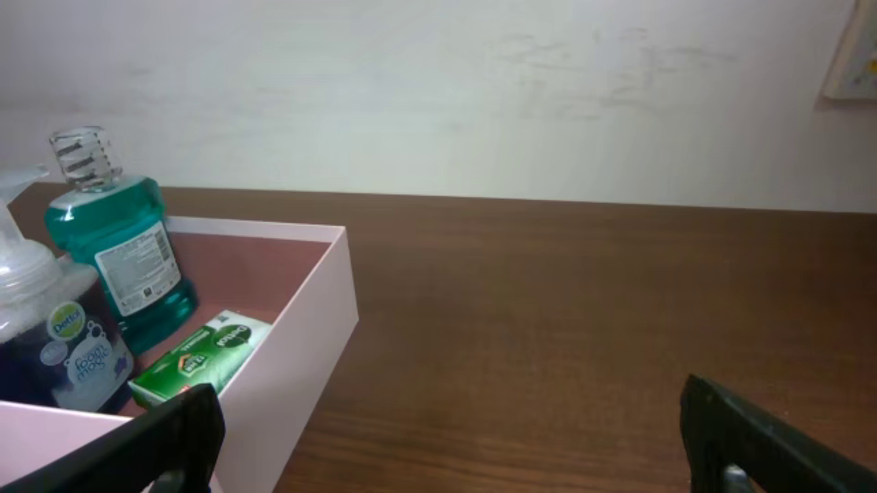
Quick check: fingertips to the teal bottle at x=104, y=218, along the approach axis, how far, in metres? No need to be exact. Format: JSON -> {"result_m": 0.22}
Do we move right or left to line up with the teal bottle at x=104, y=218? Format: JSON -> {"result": "left"}
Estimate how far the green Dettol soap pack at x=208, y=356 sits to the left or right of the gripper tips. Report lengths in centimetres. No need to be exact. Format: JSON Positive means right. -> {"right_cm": -16}
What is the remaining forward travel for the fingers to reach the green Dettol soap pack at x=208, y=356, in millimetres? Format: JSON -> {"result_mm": 180}
